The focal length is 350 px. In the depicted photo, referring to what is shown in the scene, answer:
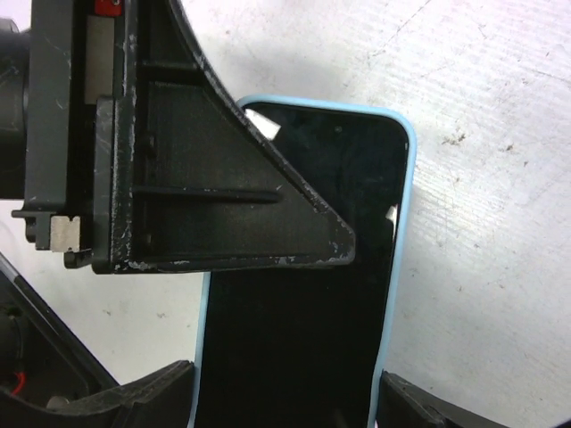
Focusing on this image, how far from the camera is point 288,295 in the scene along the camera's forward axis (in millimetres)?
136

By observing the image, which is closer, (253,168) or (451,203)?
(253,168)

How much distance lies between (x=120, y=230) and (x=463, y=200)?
0.16m

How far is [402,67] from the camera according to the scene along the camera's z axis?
0.601 ft

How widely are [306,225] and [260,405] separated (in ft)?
0.24

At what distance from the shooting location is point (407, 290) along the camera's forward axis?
189 mm

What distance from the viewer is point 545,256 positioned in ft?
0.54

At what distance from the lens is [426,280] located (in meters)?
0.18

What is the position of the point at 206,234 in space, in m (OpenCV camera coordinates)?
(-0.023, 0.007, 0.104)

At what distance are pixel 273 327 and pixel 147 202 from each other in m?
0.07

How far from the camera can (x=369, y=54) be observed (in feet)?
0.62

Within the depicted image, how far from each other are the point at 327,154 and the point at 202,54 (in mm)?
56

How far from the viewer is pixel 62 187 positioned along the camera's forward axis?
8.2 centimetres

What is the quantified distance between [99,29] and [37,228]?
54 millimetres

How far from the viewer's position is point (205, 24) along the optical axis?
0.730 feet

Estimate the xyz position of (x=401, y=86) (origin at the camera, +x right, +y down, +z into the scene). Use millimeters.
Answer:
(62, -66, 184)

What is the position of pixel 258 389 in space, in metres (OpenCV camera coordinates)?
(-0.010, 0.069, 0.136)

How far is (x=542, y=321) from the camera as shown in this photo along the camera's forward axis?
0.17 m

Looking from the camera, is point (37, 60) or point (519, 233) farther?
point (519, 233)

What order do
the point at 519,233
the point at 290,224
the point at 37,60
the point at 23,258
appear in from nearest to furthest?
the point at 37,60, the point at 290,224, the point at 519,233, the point at 23,258

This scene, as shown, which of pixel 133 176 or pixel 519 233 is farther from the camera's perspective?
pixel 519 233

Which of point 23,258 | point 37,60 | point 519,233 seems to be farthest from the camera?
point 23,258

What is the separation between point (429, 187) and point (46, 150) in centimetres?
16.6
